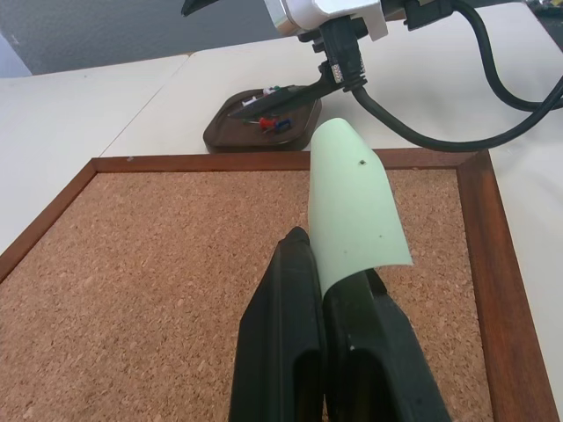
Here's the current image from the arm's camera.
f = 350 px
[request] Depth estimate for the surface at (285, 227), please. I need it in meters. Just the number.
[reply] 0.19
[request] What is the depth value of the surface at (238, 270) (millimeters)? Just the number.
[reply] 178
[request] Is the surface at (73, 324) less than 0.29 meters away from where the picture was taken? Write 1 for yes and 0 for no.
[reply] 1
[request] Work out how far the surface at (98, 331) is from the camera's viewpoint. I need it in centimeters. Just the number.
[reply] 17
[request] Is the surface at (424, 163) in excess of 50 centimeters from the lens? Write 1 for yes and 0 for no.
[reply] 0
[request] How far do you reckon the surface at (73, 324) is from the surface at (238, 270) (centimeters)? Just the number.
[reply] 9
